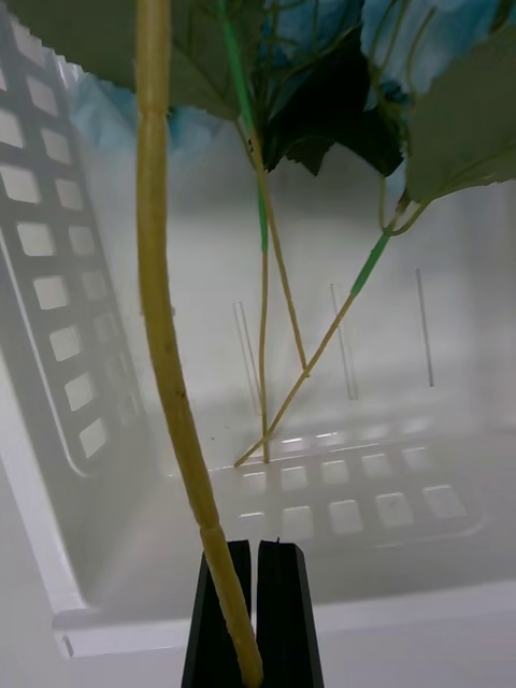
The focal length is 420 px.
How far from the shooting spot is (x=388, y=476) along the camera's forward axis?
0.24 meters

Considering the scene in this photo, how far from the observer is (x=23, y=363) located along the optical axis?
174mm

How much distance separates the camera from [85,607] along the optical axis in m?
0.18

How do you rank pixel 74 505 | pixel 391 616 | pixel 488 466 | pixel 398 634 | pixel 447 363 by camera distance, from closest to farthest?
pixel 391 616 → pixel 74 505 → pixel 488 466 → pixel 447 363 → pixel 398 634

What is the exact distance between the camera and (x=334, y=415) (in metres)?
0.27

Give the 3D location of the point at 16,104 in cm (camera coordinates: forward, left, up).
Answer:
(19.6, 11.2, 11.3)

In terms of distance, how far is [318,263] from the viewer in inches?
9.81

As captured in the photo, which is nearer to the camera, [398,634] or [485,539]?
[485,539]

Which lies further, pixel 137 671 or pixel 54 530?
pixel 137 671

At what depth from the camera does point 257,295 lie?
255 mm

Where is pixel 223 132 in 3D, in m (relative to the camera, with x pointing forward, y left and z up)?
(0.238, 0.019, 0.120)

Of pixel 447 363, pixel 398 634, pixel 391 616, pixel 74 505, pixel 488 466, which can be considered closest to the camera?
pixel 391 616

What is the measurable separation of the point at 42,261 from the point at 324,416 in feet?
0.59

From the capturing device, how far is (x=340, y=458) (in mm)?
263

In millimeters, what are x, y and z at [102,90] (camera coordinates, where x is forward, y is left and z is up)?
(176, 65, 107)

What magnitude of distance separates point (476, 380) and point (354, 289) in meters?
0.09

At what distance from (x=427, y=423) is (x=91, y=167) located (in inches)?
10.04

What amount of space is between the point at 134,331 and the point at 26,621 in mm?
258

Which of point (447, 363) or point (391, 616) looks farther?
point (447, 363)

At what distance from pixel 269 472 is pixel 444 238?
17.5 cm

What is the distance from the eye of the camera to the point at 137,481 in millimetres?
249

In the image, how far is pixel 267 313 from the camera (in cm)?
25.7

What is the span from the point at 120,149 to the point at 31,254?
0.203 ft
